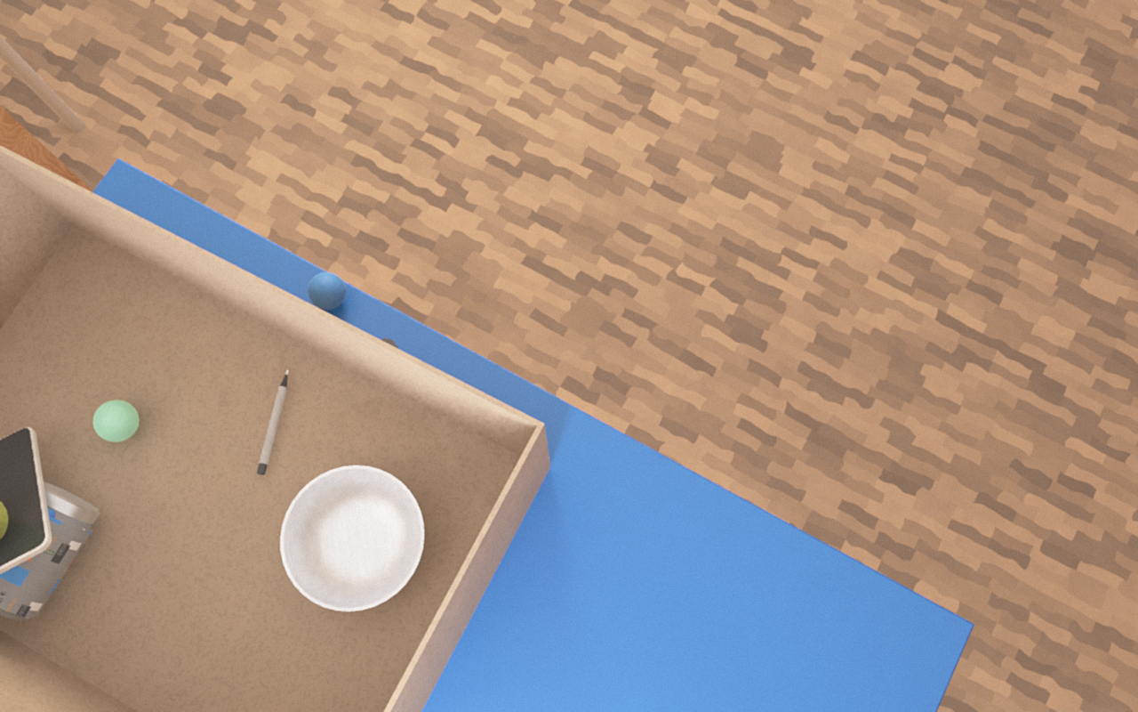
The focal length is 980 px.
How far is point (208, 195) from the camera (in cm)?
203.8
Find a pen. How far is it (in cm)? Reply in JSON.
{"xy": [273, 426], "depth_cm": 101.8}
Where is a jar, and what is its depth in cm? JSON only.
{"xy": [51, 563], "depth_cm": 93.7}
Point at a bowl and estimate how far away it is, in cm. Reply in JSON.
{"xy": [352, 538], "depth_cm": 99.1}
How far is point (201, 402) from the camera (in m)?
1.034
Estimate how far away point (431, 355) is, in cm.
105.0
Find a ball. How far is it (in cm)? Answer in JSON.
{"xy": [116, 420], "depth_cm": 98.8}
